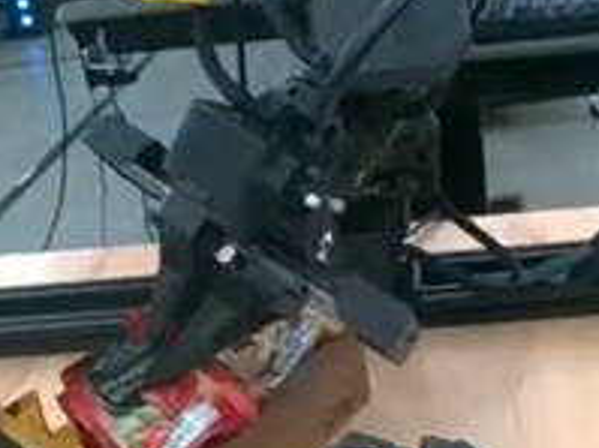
**Question:** depth of the surface at [425, 341]
Tell me briefly.
**Answer:** It's 60.0 centimetres away.

**Question:** How much distance separates the camera from the surface at [585, 52]? Tell me briefly.
**Answer:** 101.2 centimetres.

**Question:** What's the camera's distance to the surface at [302, 425]? Tell me briefly.
**Answer:** I'd estimate 49.8 centimetres.

